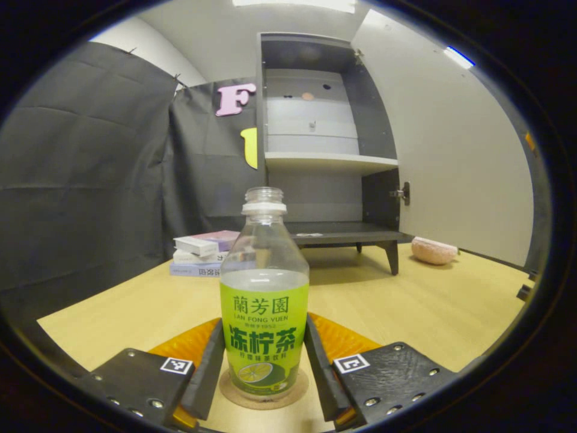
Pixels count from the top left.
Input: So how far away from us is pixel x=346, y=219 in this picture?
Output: 0.732 meters
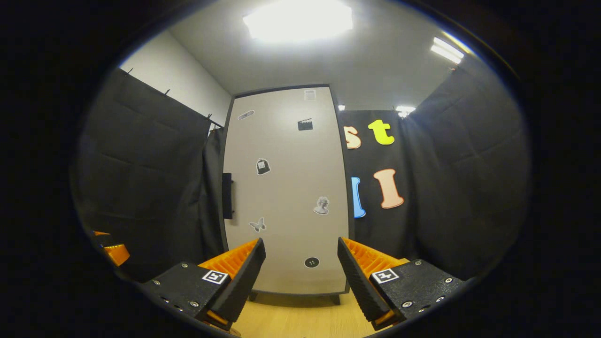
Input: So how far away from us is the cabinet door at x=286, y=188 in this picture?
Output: 0.397 meters
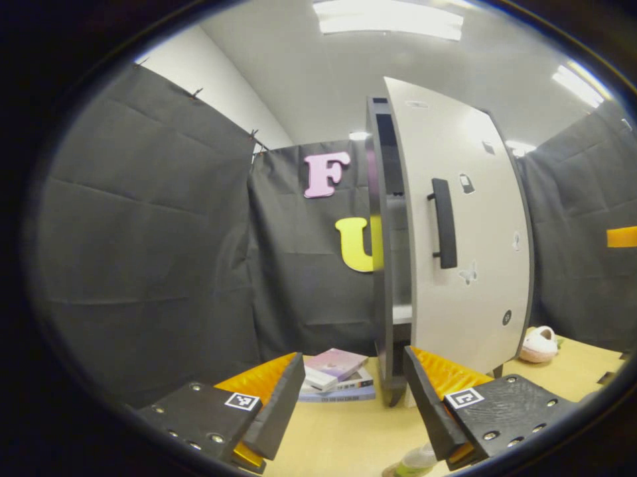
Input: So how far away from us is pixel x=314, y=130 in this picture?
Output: 2.881 meters
